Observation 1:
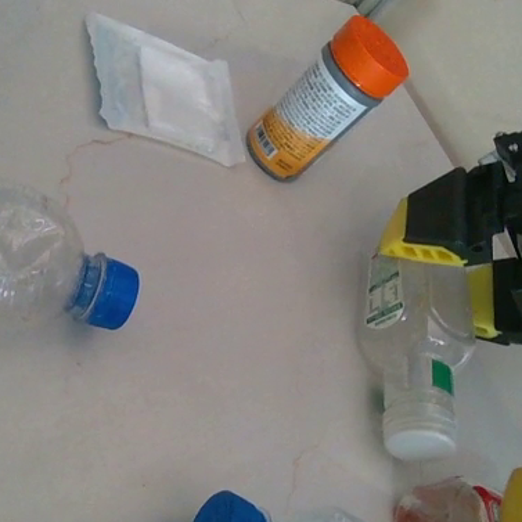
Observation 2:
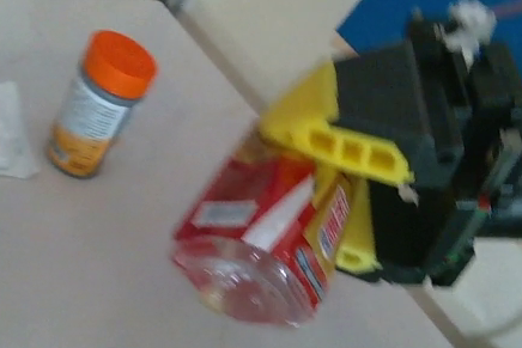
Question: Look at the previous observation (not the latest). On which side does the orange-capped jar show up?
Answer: right

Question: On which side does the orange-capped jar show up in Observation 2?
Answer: left

